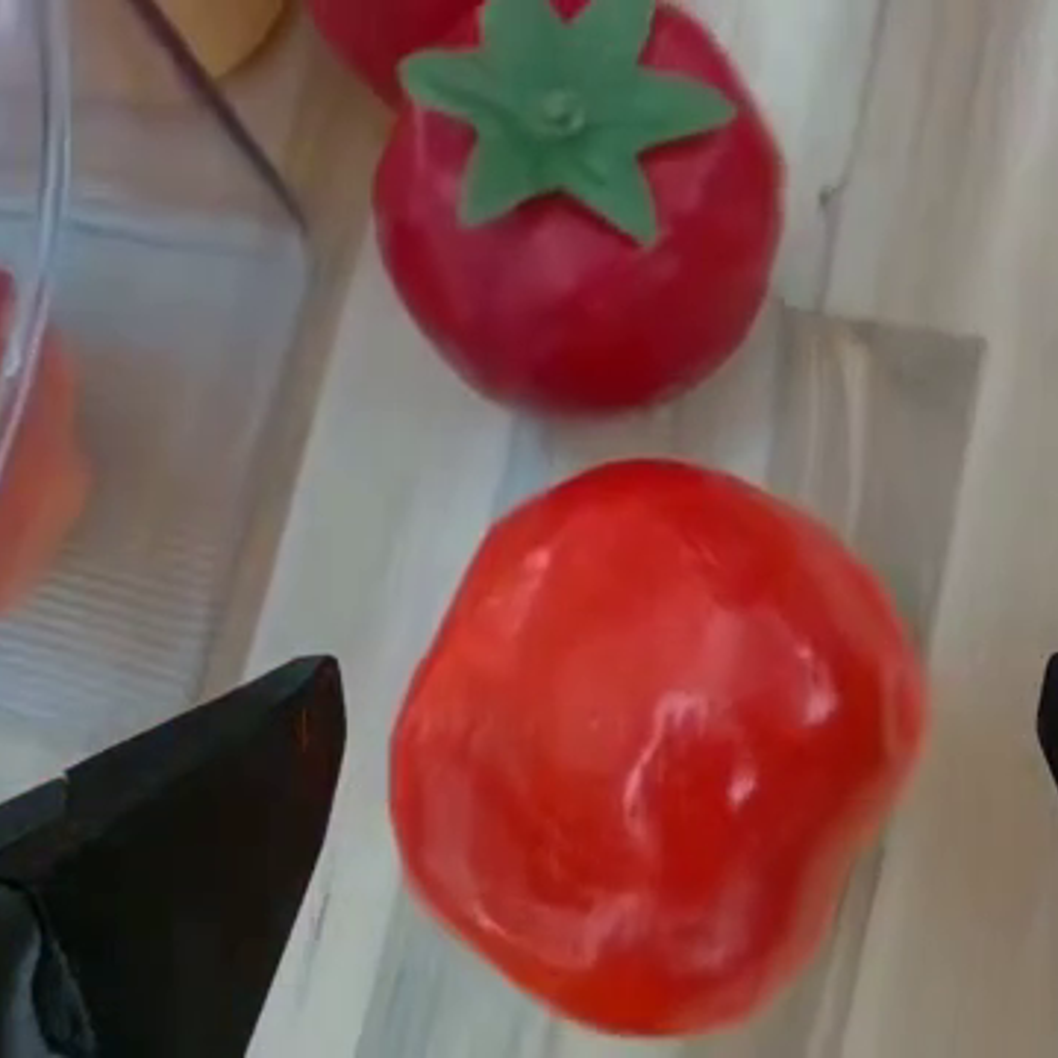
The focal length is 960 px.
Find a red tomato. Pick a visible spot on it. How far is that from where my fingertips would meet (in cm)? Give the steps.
Where the fingertips would meet: pixel (693, 705), depth ≈ 11.0 cm
Red tomato: pixel (580, 321), depth ≈ 13.5 cm
Ahead = object depth − fingertip depth = 13.5 − 11.0 = 2.5 cm
Right of the fingertips ≈ -1.4 cm
Down from the fingertips ≈ -5.0 cm
Straight-line distance = √(ahead² + right² + down²) = √(2.5² + (-1.4)² + (-5.0)²) = 5.8 cm
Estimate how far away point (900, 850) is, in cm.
16.9
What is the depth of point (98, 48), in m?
0.189
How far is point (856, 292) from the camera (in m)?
0.185
